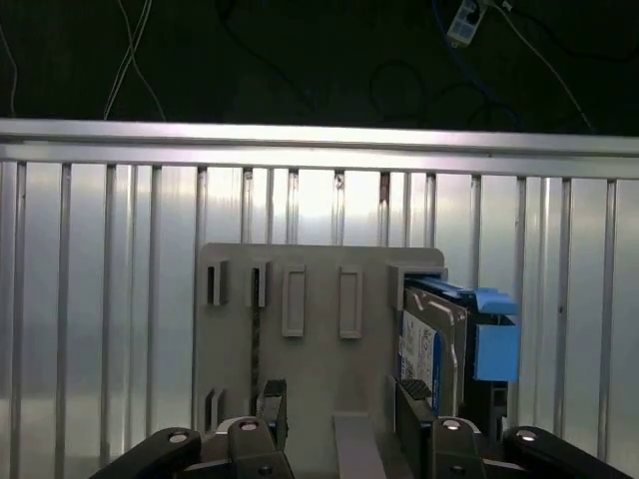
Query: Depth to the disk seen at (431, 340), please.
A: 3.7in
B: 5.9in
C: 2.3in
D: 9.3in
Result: D
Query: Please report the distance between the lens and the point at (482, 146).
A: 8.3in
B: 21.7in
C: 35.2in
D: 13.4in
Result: D
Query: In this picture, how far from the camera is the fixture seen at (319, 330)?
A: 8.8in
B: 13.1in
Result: B
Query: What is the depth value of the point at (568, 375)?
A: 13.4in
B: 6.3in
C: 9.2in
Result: A
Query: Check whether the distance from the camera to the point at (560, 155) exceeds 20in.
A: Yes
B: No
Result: B
